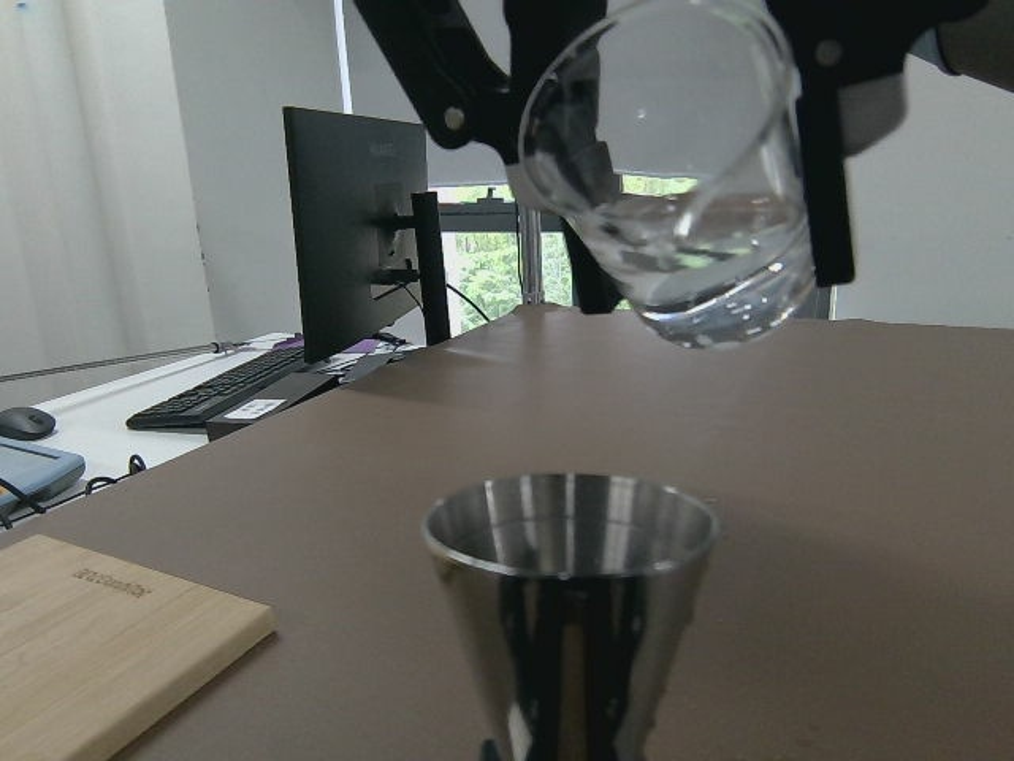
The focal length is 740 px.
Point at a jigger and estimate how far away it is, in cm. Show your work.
Location: (564, 614)
Opposite edges: (455, 617), (689, 617)
Size in the image = 689 - 455 = 234 px
Actual size ≈ 3.6 cm
Distance = focal length × actual size / size in the image = 740 × 3.6 / 234 = 11.4 cm
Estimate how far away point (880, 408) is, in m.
0.790
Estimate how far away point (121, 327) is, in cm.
248.2
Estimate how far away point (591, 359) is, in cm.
104.0
